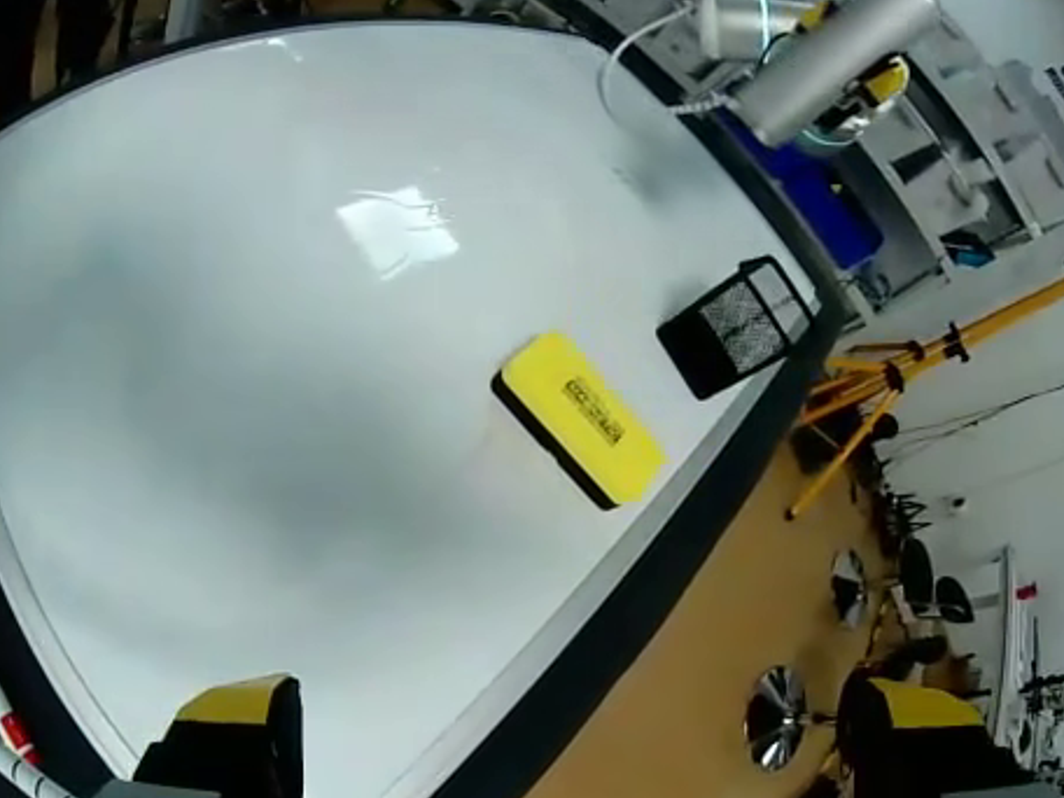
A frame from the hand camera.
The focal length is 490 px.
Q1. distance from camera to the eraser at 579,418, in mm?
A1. 281 mm

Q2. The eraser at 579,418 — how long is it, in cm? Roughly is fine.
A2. 11 cm

